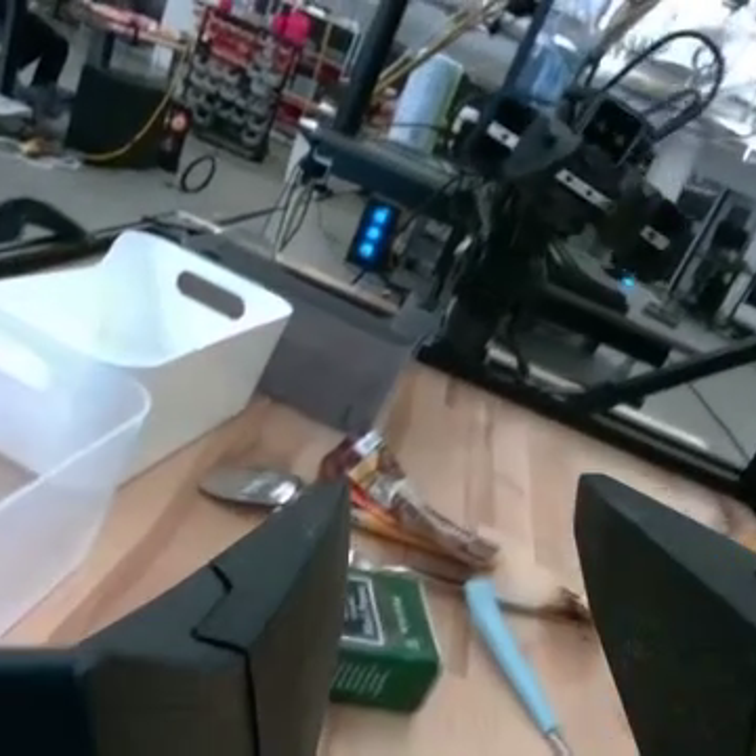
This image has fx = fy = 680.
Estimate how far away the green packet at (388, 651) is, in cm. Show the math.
Physical size ≈ 6.5 cm
Opposite edges: (381, 708), (400, 570)
Apparent size = √((400 - 381)² + (708 - 570)²) = 139 px
Distance = focal length · physical size / apparent size = 680 · 6.5 / 139 = 31.8 cm
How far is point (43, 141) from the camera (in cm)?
446.1
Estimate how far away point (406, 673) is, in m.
0.290
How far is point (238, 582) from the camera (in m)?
0.070
